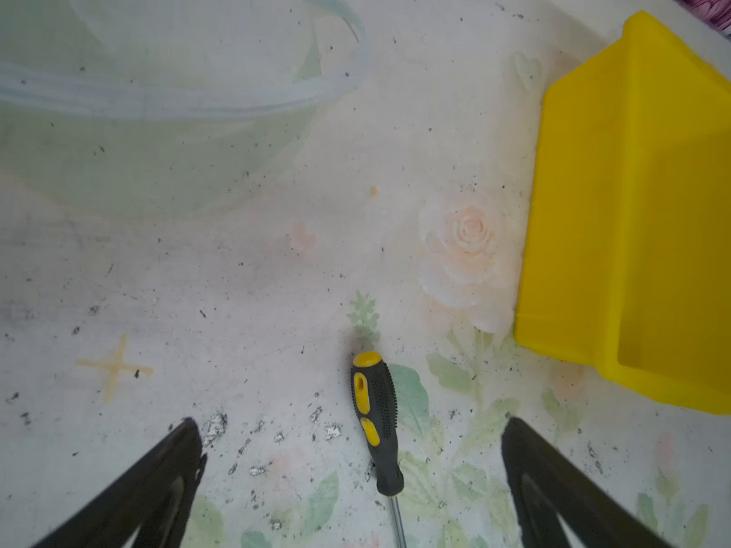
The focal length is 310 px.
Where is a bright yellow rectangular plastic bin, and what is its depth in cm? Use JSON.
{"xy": [640, 301], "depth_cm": 30.7}
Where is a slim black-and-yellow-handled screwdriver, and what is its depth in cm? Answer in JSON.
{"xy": [375, 400], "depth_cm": 17.9}
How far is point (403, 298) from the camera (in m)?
0.22
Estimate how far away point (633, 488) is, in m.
0.29
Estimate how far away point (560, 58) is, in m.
0.30
